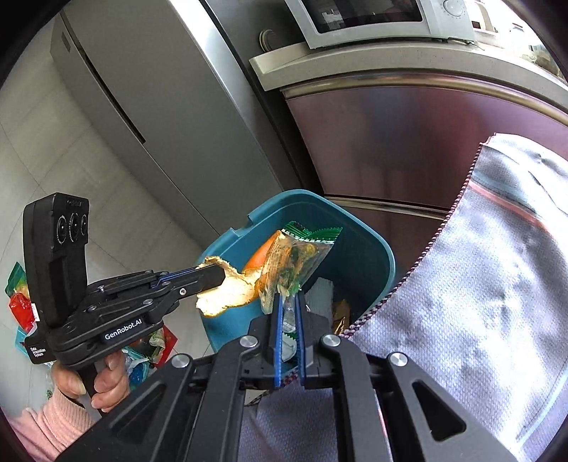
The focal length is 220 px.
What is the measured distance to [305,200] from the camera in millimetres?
271

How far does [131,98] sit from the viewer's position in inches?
16.61

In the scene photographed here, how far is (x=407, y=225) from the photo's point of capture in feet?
1.73

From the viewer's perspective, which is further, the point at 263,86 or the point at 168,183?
the point at 168,183

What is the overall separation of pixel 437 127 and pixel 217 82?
41.9 centimetres

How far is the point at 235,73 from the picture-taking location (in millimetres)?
336

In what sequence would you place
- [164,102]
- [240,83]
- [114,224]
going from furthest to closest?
[114,224]
[164,102]
[240,83]

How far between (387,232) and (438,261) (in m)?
0.54

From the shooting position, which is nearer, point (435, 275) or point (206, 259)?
point (435, 275)

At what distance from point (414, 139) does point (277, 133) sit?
0.31 m

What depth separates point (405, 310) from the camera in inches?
3.79

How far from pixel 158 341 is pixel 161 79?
1.30 m

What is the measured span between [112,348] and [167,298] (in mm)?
54

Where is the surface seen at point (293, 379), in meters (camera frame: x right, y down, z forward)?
(0.004, 0.071, 0.102)

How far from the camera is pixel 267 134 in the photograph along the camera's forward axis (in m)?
0.45

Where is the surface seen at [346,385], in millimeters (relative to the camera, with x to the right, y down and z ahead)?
(19, 43, 56)

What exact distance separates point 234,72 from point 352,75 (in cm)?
23.3

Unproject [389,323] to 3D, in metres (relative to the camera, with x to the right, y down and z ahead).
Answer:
(0.053, 0.039, 0.098)

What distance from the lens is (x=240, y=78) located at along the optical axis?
34.8cm

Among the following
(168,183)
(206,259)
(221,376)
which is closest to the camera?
(221,376)

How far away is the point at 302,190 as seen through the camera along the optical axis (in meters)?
0.27

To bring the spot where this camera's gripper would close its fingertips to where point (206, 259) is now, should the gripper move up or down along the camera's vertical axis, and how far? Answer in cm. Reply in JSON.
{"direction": "up", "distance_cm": 2.5}

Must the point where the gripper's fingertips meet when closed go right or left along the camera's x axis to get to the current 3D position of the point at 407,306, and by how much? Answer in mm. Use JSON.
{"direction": "right", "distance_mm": 62}

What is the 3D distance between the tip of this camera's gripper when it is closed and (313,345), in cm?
5.1

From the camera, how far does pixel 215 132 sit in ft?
1.47

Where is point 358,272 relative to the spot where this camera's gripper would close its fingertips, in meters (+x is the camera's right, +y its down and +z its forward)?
(0.092, -0.004, 0.136)
